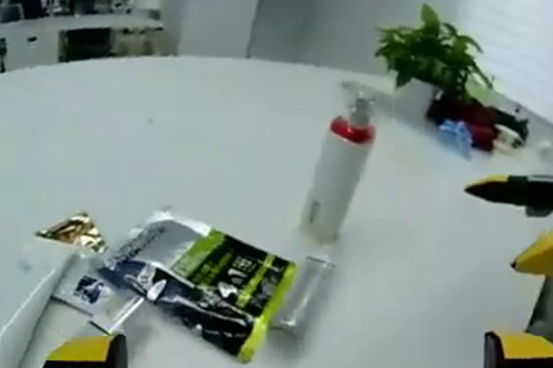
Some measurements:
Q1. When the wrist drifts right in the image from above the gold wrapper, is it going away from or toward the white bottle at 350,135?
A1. Toward

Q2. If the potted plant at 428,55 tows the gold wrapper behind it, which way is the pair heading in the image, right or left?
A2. Right

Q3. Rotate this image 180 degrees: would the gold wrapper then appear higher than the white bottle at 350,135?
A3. Yes

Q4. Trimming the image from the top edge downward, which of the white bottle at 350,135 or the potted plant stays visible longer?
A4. The white bottle

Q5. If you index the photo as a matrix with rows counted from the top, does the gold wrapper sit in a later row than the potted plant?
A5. Yes

